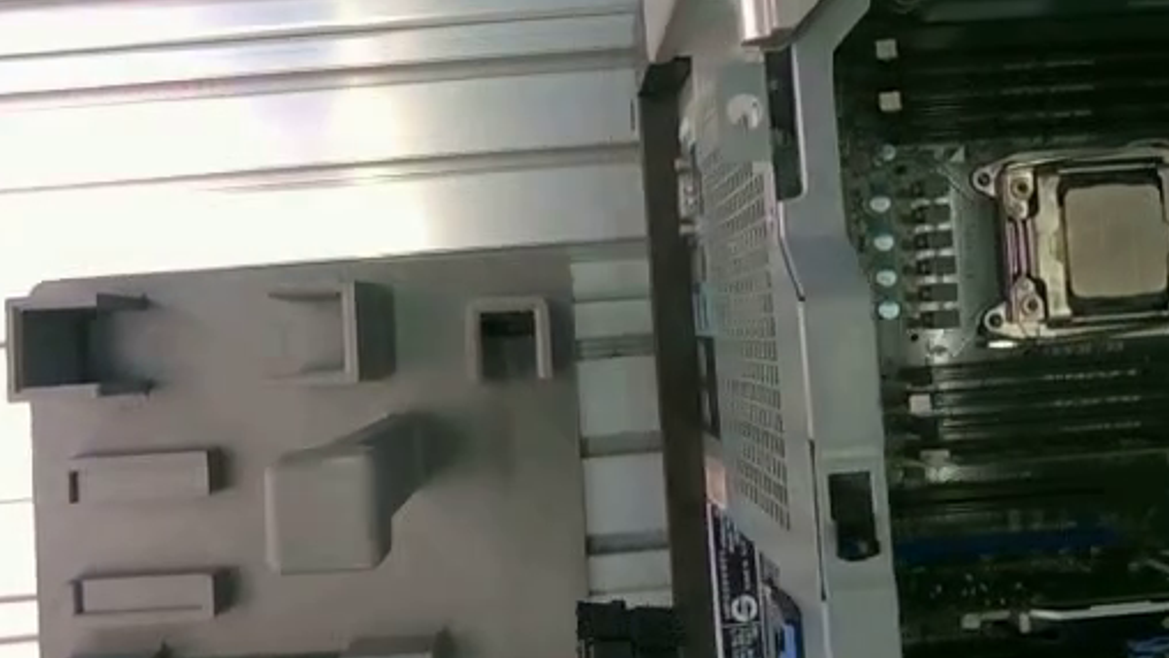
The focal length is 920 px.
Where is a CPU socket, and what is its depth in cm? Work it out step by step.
Position in the image: (1105, 226)
Endpoints: (1099, 150), (1111, 334)
Apparent span = √((1111 - 1099)² + (334 - 150)²) = 184 px
True span ≈ 7.3 cm
Depth = focal length · true span / apparent span = 920 · 7.3 / 184 = 36.5 cm
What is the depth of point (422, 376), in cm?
36.4
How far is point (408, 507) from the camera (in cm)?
36.1
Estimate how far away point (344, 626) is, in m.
0.358
